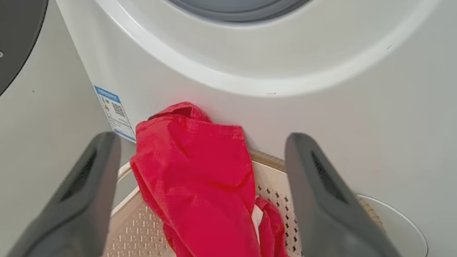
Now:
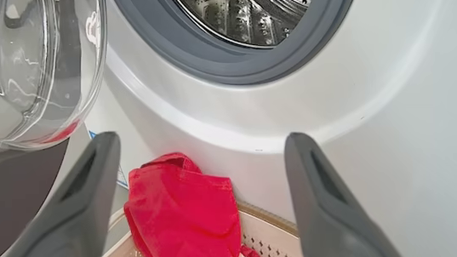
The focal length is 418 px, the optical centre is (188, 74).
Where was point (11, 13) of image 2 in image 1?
moved
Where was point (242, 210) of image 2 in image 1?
[256, 160]
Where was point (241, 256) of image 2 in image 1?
[256, 208]
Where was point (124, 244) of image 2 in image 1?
[133, 200]
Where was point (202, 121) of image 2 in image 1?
[210, 67]
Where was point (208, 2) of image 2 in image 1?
out of view
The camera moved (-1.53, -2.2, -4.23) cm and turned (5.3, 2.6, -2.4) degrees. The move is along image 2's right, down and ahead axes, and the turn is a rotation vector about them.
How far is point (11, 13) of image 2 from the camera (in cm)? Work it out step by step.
Same point in image 1: it moved, so can't triangulate
Depth ≈ 32.1 cm
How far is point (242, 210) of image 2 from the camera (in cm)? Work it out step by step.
Same point in image 1: (256, 160)
Lens distortion: small
Corrected for the turn = (256, 160) rotated by (-5.3, -2.6, 2.4) degrees = (234, 203)
Parallax in x = 234 - 242 = -8 px, too small to triangulate
Depth ≈ 52.0 cm
